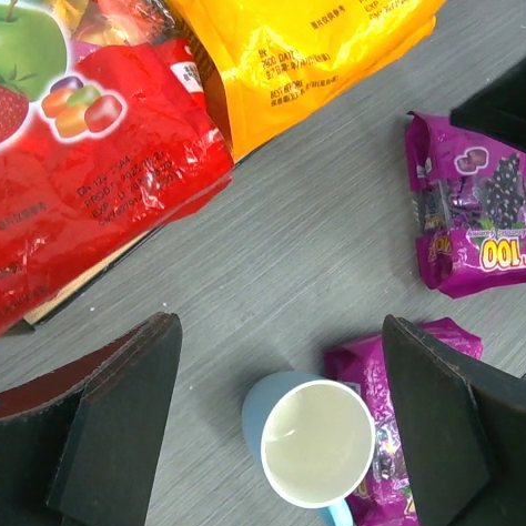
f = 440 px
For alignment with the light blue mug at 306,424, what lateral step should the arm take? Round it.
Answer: 0.02 m right
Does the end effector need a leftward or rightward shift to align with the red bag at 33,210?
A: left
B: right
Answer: A
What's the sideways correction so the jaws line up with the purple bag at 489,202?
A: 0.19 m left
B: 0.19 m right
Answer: B
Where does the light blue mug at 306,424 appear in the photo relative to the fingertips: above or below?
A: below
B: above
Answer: A
